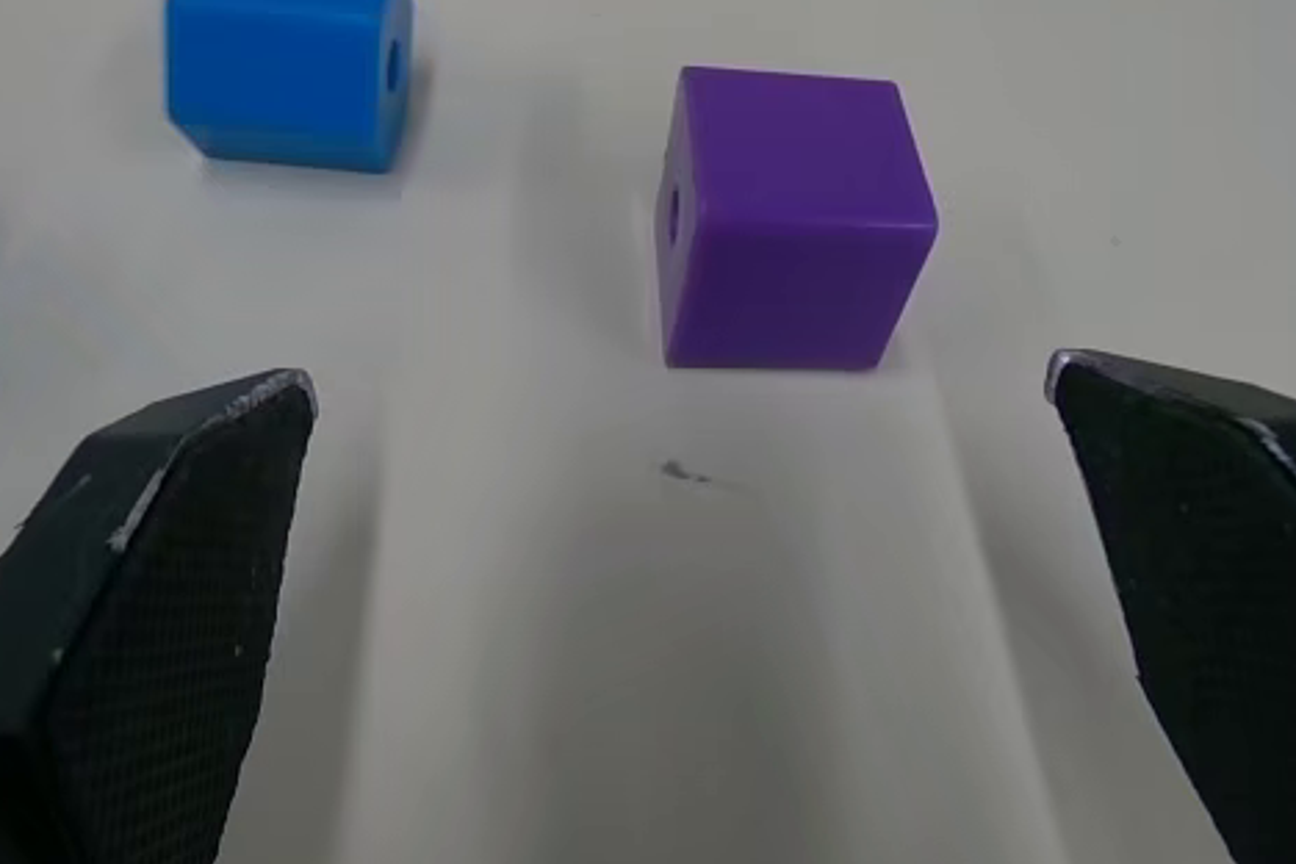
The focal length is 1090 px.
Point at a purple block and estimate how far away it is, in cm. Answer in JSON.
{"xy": [793, 214], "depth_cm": 12.9}
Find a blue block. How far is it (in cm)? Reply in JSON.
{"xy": [289, 48], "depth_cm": 15.3}
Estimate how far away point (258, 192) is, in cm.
16.6
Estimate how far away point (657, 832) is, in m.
0.109
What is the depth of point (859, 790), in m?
0.114
